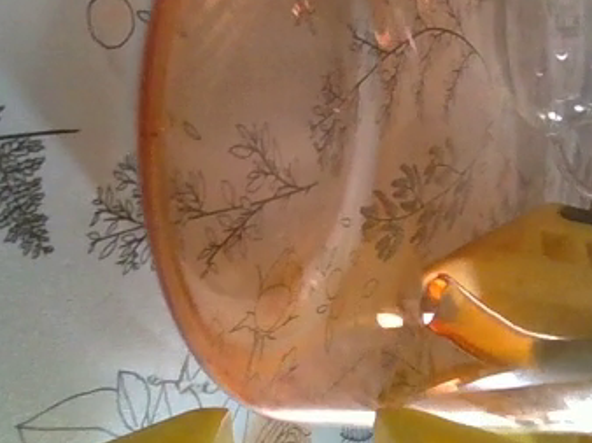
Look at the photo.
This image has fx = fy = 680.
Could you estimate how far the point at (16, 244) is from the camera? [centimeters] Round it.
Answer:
8
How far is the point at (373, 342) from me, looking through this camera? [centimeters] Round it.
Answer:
18
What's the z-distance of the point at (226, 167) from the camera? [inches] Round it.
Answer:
5
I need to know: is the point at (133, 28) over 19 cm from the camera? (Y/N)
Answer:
N
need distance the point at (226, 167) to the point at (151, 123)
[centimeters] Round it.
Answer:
2
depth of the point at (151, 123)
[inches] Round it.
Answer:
4
